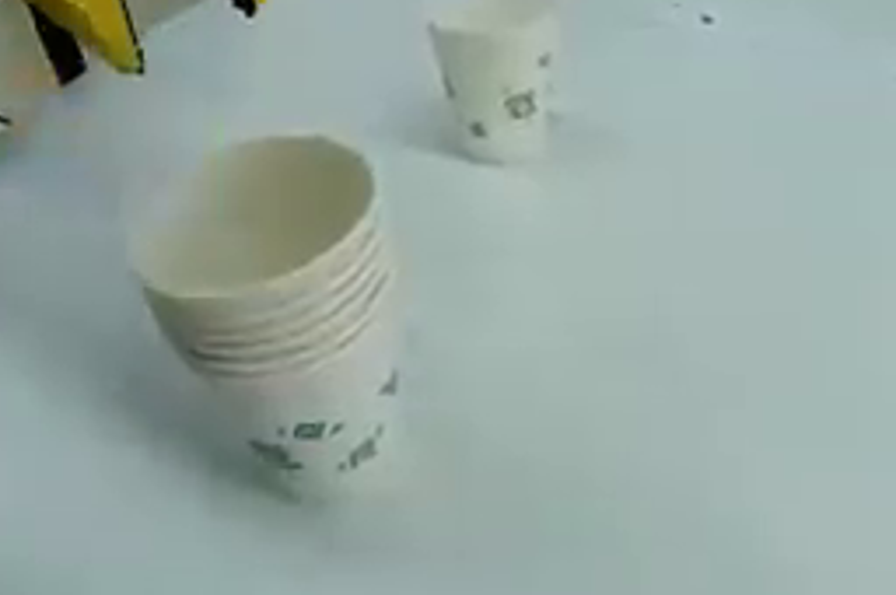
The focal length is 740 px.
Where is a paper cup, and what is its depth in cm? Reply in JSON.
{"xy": [491, 33], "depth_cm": 34.1}
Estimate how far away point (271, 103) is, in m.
0.511
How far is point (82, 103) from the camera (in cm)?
58.9
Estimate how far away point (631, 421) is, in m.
0.262
